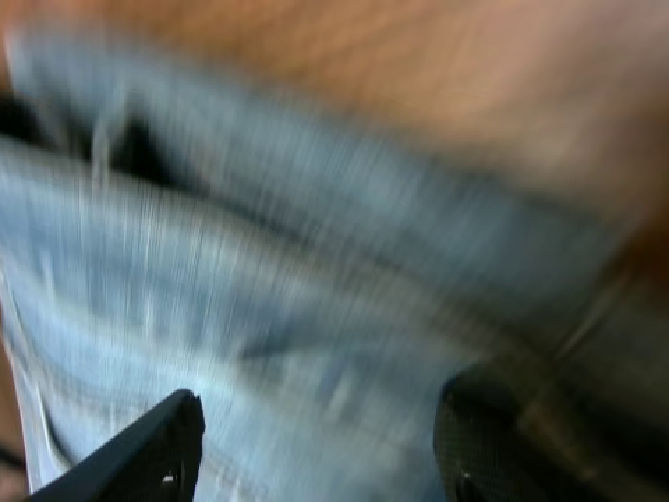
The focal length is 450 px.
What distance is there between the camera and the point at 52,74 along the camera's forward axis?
16.6 centimetres

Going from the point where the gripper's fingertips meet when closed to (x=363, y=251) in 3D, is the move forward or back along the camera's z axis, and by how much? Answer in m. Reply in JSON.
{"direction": "forward", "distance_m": 0.027}

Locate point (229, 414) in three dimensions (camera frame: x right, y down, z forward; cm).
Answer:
(-3.8, 5.8, 16.0)

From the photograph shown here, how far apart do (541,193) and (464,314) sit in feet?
0.112

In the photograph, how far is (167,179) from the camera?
0.488 ft

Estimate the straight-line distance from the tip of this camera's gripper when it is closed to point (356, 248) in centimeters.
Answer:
4.6

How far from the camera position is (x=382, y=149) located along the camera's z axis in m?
0.115

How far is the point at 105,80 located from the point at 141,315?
3.39 inches

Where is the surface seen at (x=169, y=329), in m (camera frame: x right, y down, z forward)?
(-0.061, 0.029, 0.164)

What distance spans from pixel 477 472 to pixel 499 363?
43mm

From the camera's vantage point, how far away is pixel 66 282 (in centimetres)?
18.7

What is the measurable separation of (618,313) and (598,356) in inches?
0.42

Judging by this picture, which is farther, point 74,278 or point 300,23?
point 74,278

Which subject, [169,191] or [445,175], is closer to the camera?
[445,175]

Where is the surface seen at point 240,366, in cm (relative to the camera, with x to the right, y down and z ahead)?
(-3.2, 3.9, 15.2)

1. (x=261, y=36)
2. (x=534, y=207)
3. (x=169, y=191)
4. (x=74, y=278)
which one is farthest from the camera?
(x=74, y=278)

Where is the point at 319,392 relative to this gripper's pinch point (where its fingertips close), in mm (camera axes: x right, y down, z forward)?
(-1, 9, 44)

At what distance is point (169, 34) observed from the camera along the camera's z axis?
0.481ft

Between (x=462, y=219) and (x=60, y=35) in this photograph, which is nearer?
(x=462, y=219)

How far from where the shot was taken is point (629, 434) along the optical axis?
101 mm

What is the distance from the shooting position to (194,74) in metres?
0.137

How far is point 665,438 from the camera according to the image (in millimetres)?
98

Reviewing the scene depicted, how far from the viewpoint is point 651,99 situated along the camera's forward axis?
0.088m

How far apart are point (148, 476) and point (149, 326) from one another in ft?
0.363

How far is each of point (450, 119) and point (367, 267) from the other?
4.3 cm

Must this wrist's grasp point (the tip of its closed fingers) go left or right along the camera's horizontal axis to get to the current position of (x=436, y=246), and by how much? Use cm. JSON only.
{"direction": "right", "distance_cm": 2.9}

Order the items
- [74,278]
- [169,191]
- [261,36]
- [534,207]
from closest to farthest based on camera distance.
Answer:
[534,207] → [261,36] → [169,191] → [74,278]
